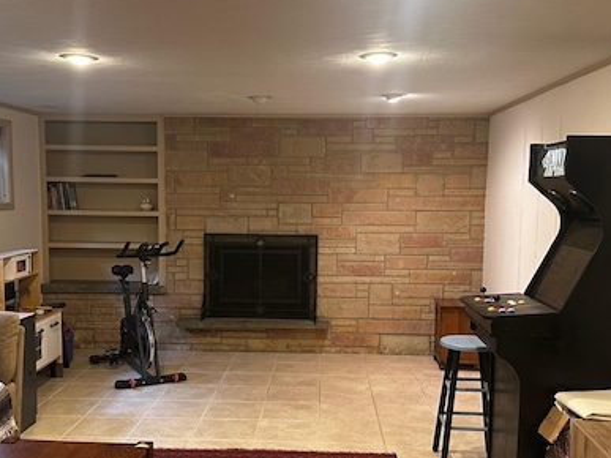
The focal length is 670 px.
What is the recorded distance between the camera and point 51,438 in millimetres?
3878

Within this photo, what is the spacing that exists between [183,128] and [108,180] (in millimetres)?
865

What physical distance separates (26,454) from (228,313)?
11.8 feet

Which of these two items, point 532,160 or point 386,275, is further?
point 386,275

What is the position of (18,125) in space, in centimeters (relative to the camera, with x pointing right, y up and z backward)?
(-252, 90, -582)

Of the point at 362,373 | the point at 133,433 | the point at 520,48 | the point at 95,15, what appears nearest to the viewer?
the point at 95,15

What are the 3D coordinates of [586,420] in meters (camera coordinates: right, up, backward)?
(1.09, -0.75, -2.60)

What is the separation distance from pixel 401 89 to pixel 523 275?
60.9 inches

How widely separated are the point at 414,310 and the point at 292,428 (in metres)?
2.36

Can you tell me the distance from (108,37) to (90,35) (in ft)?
0.24

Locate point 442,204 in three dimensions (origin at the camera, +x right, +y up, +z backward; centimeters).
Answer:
(124, 21, -613)

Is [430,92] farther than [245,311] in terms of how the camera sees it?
No

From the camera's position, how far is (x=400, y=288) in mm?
6176

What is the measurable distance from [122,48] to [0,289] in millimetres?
2351

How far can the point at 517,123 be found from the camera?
511 cm

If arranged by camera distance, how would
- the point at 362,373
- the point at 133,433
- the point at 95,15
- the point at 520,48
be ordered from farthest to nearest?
1. the point at 362,373
2. the point at 133,433
3. the point at 520,48
4. the point at 95,15

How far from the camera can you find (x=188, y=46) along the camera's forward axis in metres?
3.14

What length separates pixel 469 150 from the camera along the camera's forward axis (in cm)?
610

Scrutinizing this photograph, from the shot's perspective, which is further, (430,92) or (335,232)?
(335,232)

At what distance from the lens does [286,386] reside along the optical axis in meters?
5.09

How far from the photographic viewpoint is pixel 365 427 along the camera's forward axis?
4.21 metres

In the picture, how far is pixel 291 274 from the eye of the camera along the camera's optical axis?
20.4 ft

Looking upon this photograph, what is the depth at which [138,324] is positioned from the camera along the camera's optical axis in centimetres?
515
